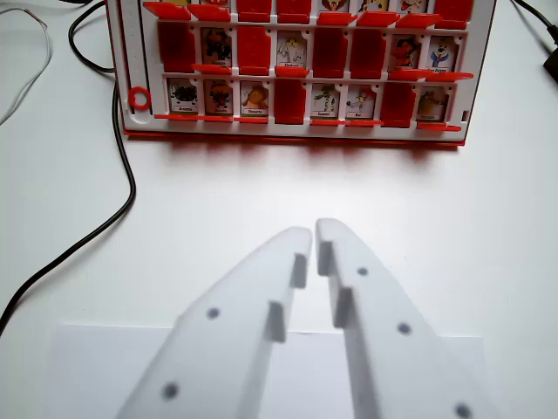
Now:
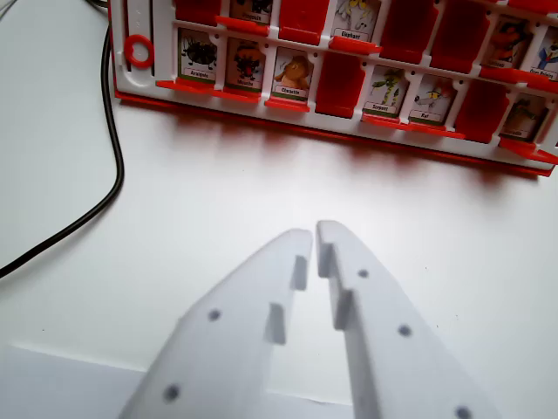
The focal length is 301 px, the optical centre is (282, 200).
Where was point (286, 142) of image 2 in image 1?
[257, 150]
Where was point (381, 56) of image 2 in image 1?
[314, 76]
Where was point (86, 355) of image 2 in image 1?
[119, 324]
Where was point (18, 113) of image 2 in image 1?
[50, 156]
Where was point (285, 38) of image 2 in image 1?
[244, 74]
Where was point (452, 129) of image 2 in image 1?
[379, 121]
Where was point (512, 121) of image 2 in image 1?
[424, 109]
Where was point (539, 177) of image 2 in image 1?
[458, 147]
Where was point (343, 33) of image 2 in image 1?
[286, 65]
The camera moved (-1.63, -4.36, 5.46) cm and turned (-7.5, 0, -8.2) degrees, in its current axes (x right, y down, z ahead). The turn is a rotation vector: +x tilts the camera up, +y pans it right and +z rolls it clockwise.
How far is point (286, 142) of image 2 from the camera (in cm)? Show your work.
Match in image 1: (257, 150)
Lens distortion: small
Without the rotation = (257, 150) rotated by (7.5, 0, 8.2) degrees = (267, 105)
Parallax in y = 105 - 142 = -37 px
Pixels from centre = 105 - 200 = -95 px
Depth = (focal length * move down - pixels from centre * move ahead) / parallax = (301 * (-4.36) - (-95) * 5.46) / (-37) = (-1312.36 - (-518.7)) / (-37) = -793.66 / (-37) = 21.5 cm
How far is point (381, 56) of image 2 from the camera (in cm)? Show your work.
Match in image 1: (314, 76)
Lens distortion: small
Without the rotation = (314, 76) rotated by (7.5, 0, 8.2) degrees = (338, 34)
Parallax in x = 338 - 381 = -43 px
Pixels from centre = 338 - 282 = 56 px
Depth = (focal length * move right - pixels from centre * move ahead) / parallax = (301 * (-1.63) - 56 * 5.46) / (-43) = (-490.63 - 305.76) / (-43) = -796.39 / (-43) = 18.5 cm
